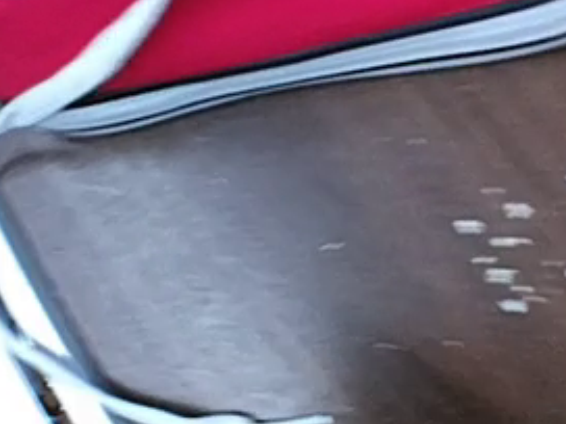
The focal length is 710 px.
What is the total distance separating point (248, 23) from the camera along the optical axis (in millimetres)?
155

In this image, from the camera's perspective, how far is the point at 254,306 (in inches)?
7.33

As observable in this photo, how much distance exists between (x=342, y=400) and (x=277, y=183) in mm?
60

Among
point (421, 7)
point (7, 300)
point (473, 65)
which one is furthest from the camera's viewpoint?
point (7, 300)

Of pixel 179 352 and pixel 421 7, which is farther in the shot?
pixel 179 352

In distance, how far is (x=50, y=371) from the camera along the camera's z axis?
19.6 cm

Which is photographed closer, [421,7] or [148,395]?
[421,7]

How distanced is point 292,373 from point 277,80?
0.250 feet

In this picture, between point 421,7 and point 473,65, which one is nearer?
point 421,7

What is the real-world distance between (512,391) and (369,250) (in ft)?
0.171

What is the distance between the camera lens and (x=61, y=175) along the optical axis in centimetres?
20.4

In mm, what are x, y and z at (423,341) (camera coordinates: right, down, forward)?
(35, 33, 175)

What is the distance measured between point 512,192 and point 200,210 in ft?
0.273

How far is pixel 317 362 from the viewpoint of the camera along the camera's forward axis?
0.181 meters

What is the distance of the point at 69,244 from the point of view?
0.201 meters

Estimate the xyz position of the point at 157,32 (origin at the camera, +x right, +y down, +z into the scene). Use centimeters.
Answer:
(-2.9, -4.0, 15.4)

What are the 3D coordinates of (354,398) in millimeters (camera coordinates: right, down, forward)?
(18, 48, 177)

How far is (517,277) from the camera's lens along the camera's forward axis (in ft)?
0.563

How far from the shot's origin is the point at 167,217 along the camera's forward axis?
0.195 meters

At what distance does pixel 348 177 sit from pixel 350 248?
0.019 m

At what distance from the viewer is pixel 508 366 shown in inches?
6.67

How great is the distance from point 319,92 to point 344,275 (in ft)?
0.163

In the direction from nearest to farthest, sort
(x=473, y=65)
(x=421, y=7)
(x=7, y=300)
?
(x=421, y=7), (x=473, y=65), (x=7, y=300)
